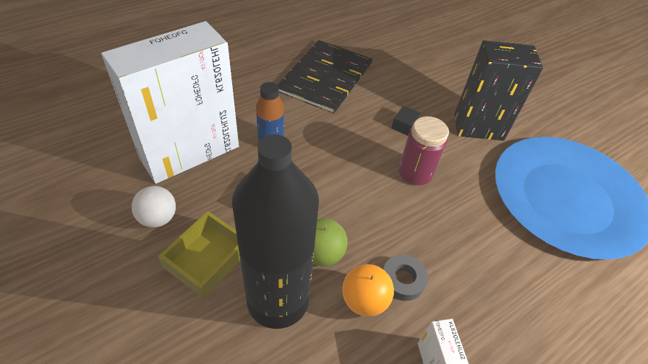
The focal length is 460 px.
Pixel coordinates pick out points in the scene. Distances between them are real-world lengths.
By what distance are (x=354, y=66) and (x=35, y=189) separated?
0.64 metres

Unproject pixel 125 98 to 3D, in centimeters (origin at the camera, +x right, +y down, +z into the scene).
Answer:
(-26.9, -11.3, 61.6)

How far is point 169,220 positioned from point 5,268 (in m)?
0.23

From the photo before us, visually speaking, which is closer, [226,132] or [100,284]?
[100,284]

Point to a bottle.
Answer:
[275,235]

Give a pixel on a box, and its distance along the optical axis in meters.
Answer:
(176, 98), 0.664 meters

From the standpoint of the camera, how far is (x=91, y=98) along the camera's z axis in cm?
87.5

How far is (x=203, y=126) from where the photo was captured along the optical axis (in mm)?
734

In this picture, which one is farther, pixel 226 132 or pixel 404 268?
pixel 226 132

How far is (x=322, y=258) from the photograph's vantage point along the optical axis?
2.099 ft

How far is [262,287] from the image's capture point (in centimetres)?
52.4

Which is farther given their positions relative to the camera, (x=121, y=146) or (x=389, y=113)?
(x=389, y=113)

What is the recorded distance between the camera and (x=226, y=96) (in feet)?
2.36

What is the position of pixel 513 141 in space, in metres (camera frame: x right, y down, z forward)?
(0.366, -0.078, 0.880)

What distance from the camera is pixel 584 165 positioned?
0.84m

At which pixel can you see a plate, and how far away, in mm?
(573, 197), 795 mm

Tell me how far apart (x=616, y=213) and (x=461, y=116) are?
0.31 meters

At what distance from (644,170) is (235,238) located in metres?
0.76

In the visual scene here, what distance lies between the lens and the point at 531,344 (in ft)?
2.06

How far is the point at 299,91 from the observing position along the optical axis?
916mm
